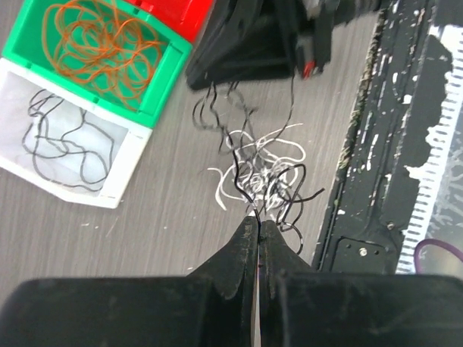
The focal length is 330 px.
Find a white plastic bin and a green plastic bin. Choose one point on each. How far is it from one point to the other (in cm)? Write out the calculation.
White plastic bin: at (4, 130), depth ≈ 41.6 cm
Green plastic bin: at (24, 48), depth ≈ 38.5 cm
Gap across the image ≈ 10.4 cm
Depth gap = 41.6 - 38.5 = 3.1 cm
Total distance = sqrt(gap across the image^2 + depth gap^2) = sqrt(10.4^2 + 3.1^2) = 10.9 cm
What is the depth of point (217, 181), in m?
0.46
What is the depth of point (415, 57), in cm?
43.7
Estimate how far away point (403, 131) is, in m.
0.45
